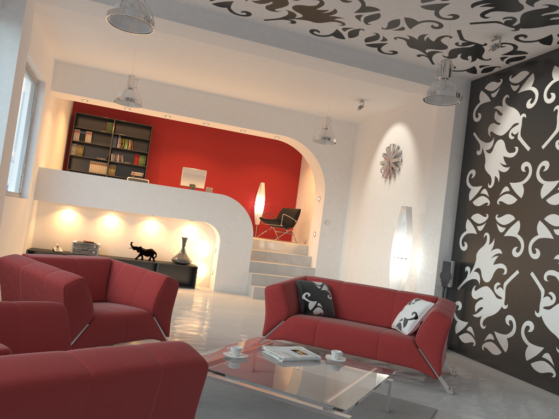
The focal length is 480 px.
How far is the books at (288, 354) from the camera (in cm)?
357.7
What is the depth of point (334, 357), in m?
3.579
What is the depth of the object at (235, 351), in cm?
334.5
